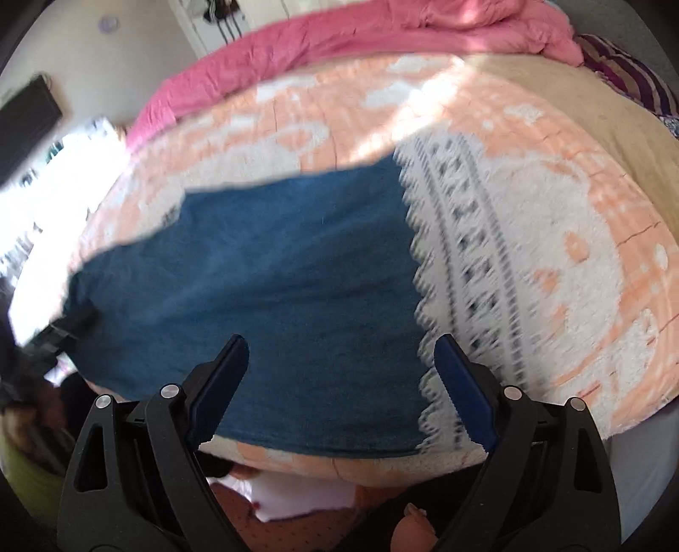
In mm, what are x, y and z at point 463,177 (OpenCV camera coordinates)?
(82, -61, 150)

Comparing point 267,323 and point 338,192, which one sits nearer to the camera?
point 267,323

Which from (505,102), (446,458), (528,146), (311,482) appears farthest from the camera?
(505,102)

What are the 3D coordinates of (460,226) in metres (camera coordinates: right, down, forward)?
(0.072, -0.026, 0.143)

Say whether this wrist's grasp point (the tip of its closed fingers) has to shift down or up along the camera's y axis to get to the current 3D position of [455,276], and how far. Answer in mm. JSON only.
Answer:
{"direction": "up", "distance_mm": 33}

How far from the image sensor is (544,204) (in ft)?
0.498

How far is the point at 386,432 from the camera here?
0.374 feet

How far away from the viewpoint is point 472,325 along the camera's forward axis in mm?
121

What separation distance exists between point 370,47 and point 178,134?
1.953 ft

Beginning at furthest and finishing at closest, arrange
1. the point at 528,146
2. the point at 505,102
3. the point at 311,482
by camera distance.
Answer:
the point at 505,102 → the point at 528,146 → the point at 311,482

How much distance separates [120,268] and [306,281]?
0.905 feet

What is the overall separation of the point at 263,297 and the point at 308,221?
0.068 meters

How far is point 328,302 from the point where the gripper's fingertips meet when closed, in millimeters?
35

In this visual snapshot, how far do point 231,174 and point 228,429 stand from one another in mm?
301

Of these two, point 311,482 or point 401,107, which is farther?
point 401,107

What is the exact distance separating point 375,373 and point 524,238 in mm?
129

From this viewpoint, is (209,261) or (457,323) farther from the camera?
(209,261)

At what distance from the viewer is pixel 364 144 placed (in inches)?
10.27

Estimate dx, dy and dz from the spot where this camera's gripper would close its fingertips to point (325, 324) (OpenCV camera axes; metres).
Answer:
(-0.009, -0.005, 0.022)

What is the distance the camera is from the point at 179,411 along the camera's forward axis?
60mm

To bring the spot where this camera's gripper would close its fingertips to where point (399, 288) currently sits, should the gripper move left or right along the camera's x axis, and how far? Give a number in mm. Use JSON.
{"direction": "right", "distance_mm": 33}

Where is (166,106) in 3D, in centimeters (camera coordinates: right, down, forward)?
(-64.4, -61.2, 66.8)

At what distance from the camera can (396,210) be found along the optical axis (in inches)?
6.76

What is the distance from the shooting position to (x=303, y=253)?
18.3cm

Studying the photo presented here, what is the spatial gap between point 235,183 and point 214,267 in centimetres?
14.5

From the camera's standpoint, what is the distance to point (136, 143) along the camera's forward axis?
75.8 cm

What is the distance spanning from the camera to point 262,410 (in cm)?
13.8
